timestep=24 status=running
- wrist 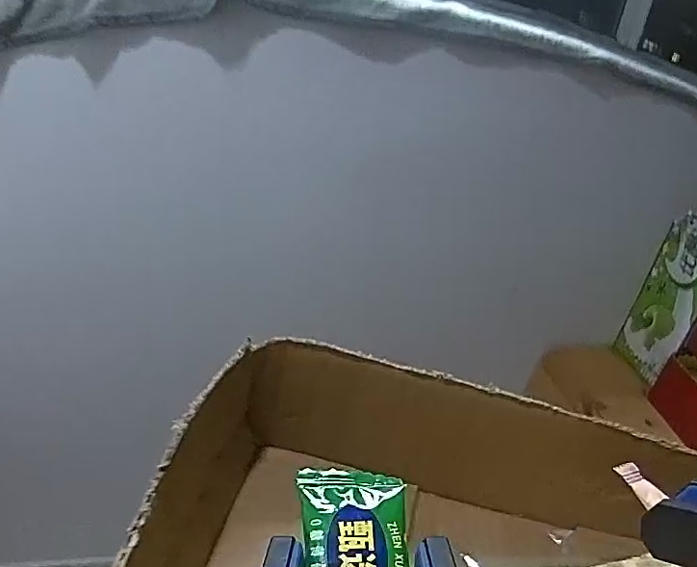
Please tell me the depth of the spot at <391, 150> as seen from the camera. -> 602 millimetres
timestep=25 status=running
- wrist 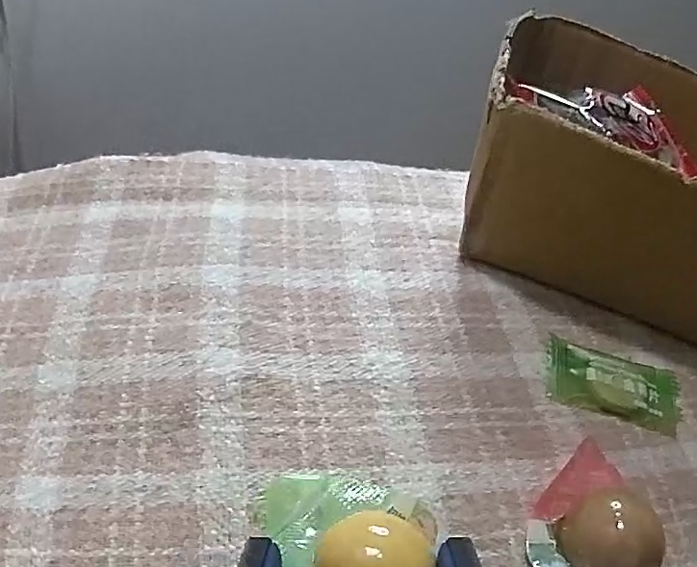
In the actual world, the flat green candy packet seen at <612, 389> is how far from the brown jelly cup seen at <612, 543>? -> 61 millimetres
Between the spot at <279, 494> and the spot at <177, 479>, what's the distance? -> 26 millimetres
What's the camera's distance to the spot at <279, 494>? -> 136 millimetres
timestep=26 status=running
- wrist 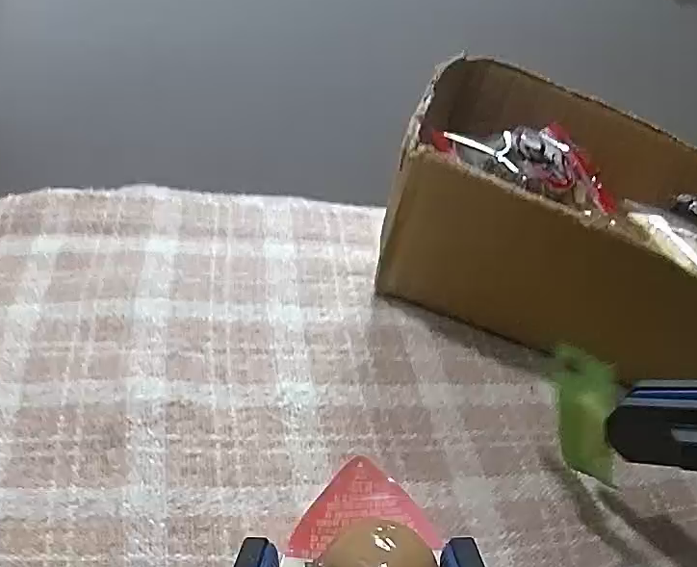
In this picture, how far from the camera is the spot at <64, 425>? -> 159 millimetres
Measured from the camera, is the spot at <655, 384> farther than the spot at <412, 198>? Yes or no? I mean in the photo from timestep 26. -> no
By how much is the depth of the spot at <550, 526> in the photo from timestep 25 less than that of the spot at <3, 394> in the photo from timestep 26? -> 28 millimetres
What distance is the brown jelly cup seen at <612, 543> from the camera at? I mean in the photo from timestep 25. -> 119 millimetres
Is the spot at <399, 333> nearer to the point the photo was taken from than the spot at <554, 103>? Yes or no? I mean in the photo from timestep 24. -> no
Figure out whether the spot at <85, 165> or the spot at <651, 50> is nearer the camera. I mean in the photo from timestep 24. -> the spot at <85, 165>
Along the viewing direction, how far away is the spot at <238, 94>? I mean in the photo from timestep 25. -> 647 millimetres
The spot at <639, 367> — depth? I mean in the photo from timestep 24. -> 837 millimetres
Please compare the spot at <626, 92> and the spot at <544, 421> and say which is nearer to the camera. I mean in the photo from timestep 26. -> the spot at <544, 421>
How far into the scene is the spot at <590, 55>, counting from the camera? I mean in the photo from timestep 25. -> 295 millimetres
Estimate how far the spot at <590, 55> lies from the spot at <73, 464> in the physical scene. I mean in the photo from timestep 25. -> 312 millimetres
